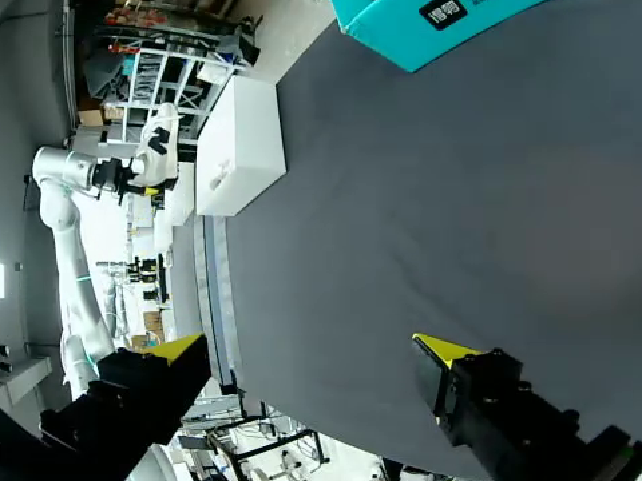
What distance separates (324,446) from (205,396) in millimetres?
1170

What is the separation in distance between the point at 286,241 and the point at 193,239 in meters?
1.099

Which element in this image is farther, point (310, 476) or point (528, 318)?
point (310, 476)

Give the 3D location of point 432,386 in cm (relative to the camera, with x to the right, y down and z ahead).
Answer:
(3.9, 5.1, 8.2)

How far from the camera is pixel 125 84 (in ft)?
8.613

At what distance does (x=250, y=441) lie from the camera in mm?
2946

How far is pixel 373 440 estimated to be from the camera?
0.456 m

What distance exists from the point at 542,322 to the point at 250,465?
14.705ft

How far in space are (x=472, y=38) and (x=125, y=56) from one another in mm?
3624

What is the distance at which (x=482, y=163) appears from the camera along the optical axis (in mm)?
320

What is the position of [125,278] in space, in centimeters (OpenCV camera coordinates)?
(-124.7, 24.9, 146.8)

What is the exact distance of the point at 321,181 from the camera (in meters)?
0.587

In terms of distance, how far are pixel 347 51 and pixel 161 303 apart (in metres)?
4.110

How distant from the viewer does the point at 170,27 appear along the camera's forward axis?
2174mm

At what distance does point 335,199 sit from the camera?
1.822 feet

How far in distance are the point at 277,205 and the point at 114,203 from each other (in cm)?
451.1

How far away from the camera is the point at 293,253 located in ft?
2.215

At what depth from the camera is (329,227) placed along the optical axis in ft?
1.870

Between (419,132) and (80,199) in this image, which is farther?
(80,199)

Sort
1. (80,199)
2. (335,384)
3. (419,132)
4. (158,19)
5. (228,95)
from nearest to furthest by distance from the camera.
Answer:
1. (419,132)
2. (335,384)
3. (228,95)
4. (158,19)
5. (80,199)

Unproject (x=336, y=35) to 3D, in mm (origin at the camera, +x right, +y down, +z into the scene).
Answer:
(41, -483, 534)

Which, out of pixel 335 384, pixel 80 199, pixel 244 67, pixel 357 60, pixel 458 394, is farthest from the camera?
pixel 80 199

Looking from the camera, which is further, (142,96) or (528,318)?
(142,96)
